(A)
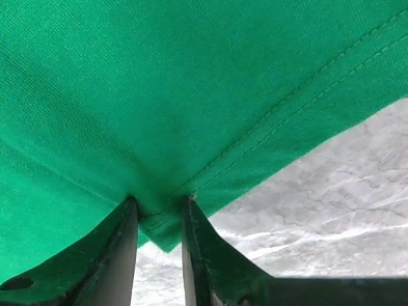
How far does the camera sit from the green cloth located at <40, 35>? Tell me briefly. Depth: 9.8 centimetres.
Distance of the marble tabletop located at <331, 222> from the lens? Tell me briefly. Looks like 18.8 centimetres.
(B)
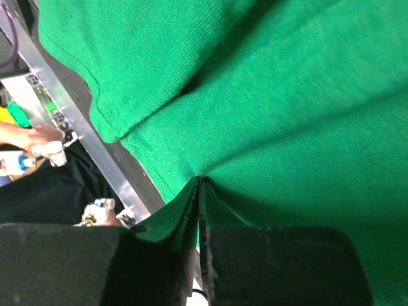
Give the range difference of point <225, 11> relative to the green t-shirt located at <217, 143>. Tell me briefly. About -4.2 centimetres.
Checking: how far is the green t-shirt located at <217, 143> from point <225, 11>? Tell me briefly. They're about 5.7 centimetres apart.
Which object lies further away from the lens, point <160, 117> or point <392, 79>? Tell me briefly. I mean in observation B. That's point <160, 117>.
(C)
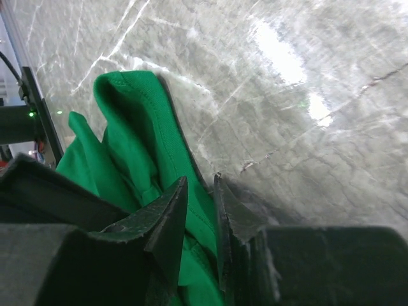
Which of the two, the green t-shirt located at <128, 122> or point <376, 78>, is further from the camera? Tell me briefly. The more distant is the green t-shirt located at <128, 122>.
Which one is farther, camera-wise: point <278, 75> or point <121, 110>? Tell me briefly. Point <121, 110> is further away.
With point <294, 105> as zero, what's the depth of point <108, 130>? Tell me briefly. Point <108, 130> is farther by 9.7 centimetres.
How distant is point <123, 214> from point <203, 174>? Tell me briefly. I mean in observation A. 3.2 centimetres or so.
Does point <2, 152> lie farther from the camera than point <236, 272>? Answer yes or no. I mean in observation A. Yes.
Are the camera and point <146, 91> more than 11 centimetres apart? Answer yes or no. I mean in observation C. Yes.
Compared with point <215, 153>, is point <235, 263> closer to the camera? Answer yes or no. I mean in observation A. Yes.
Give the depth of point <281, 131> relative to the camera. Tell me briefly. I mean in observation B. Maybe 9.1 centimetres.
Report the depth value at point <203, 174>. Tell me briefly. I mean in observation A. It's about 14.3 centimetres away.
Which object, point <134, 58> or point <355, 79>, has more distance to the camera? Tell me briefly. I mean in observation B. Point <134, 58> sits farther back.
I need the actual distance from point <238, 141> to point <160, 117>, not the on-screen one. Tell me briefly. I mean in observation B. ~5.8 centimetres
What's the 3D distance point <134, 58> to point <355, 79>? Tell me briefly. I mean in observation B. Estimated: 10.2 centimetres.
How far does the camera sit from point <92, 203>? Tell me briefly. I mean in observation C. Roughly 16.5 centimetres from the viewpoint.
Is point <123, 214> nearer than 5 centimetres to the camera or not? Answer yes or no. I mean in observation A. No.
